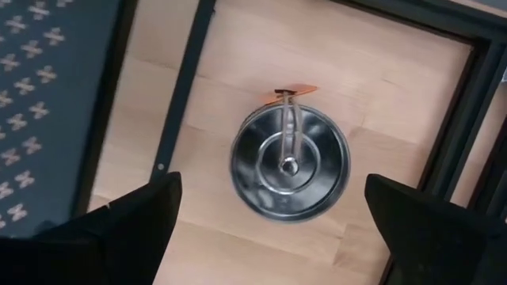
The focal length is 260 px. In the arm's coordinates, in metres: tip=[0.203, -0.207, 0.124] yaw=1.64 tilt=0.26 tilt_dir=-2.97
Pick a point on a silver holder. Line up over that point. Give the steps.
Silver holder: at (290, 165)
Where the gripper would land: (271, 162)
Gap right in the picture ≈ 0.012 m
Gap up in the picture ≈ -0.002 m
Picture right, in the arm's axes = (cos(yaw), sin(yaw)) = (cos(1.64), sin(1.64)) = (-0.069, 0.998)
Picture up, in the arm's axes = (-sin(yaw), cos(yaw)) = (-0.998, -0.069)
Move = gap right × picture right + gap up × picture up = 0.012 × (-0.069, 0.998) + (-0.002) × (-0.998, -0.069) = (0.001, 0.012) m
Target = tip + move = (0.203, -0.207) + (0.001, 0.012) = (0.204, -0.195) m
Distance to move = √(0.001² + 0.012²) = 0.012 m
Already lined up (within 0.02 m)? 0.012 < 0.02, so yes
